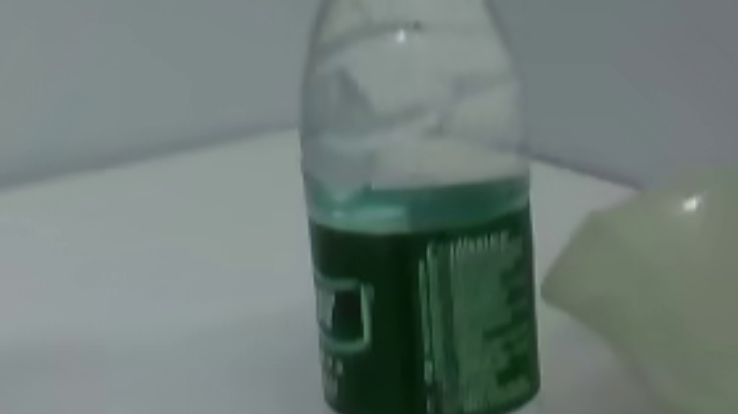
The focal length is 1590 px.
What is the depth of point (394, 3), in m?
0.40
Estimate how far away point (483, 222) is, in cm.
40.3
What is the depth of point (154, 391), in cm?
54.0
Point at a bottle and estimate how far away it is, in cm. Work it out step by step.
Position in the image: (417, 177)
Edge pixels: (308, 186), (529, 173)
Apparent size = sqrt((529 - 308)^2 + (186 - 173)^2) = 221 px
True size: about 5.7 cm
Distance from the camera = focal length * true size / apparent size = 1590 * 5.7 / 221 = 41.0 cm
